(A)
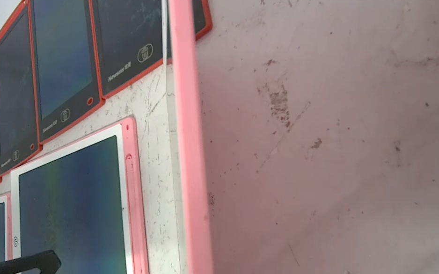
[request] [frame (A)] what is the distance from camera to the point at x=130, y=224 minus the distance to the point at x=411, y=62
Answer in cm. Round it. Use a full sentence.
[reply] The front-to-back separation from the point at x=411, y=62 back to the point at x=130, y=224 is 12 centimetres.
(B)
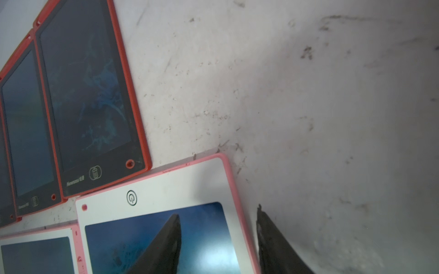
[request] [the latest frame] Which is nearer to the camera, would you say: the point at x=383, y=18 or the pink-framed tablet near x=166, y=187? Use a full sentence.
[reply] Of the point at x=383, y=18 and the pink-framed tablet near x=166, y=187, the lower depth value goes to the point at x=383, y=18.
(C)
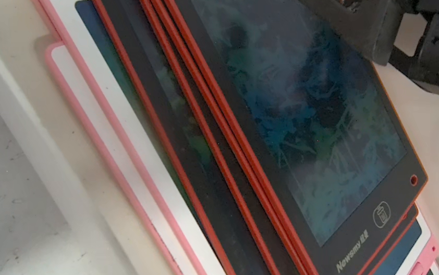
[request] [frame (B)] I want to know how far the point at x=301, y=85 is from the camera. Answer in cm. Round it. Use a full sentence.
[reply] Measured from the camera, the point at x=301, y=85 is 9 centimetres away.
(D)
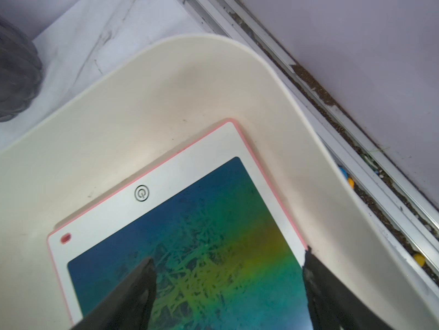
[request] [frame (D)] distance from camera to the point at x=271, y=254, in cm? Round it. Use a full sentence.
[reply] By my estimate, the point at x=271, y=254 is 14 centimetres from the camera.
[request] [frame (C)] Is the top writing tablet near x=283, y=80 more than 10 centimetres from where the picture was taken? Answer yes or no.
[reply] yes
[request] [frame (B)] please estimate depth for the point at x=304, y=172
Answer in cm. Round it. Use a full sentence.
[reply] Seen from the camera, the point at x=304, y=172 lies at a depth of 9 centimetres.
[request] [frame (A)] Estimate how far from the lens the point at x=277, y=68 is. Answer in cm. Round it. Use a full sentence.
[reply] The z-distance from the camera to the point at x=277, y=68 is 21 centimetres.
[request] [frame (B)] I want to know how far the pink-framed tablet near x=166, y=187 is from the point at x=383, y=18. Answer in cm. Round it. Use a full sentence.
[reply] The distance separating the pink-framed tablet near x=166, y=187 and the point at x=383, y=18 is roughly 16 centimetres.
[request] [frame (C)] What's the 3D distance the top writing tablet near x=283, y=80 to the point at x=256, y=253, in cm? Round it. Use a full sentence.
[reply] A straight line from the top writing tablet near x=283, y=80 to the point at x=256, y=253 would be 9 centimetres long.
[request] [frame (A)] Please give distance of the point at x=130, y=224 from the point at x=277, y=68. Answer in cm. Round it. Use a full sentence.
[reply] The estimated distance from the point at x=277, y=68 to the point at x=130, y=224 is 18 centimetres.
